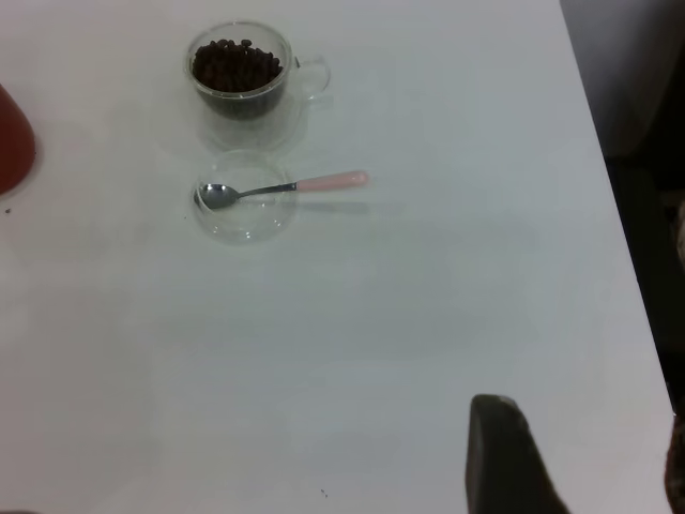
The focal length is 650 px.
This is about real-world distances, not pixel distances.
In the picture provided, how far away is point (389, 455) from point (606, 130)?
2.919 ft

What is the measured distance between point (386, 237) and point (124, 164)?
0.770 feet

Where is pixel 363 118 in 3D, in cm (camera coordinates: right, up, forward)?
(2.4, 13.2, 59.6)

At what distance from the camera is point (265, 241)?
0.54m

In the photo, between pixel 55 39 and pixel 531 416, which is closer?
pixel 531 416

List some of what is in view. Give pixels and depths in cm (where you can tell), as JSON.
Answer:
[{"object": "glass coffee cup", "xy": [241, 75]}, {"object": "spoon", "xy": [284, 187], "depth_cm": 55.7}]

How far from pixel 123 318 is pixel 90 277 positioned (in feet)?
0.15

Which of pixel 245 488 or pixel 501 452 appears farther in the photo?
pixel 245 488

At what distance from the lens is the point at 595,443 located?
464 mm

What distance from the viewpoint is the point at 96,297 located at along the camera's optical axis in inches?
20.00

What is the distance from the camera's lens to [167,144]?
57.6cm

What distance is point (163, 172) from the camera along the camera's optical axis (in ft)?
1.84

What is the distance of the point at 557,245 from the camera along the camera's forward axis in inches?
21.20

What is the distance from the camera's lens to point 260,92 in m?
0.52

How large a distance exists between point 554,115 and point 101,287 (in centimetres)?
42.4

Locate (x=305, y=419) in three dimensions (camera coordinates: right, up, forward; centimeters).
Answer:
(-2.3, -11.2, 46.8)

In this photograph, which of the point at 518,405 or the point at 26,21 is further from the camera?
the point at 26,21

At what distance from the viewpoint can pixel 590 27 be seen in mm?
957
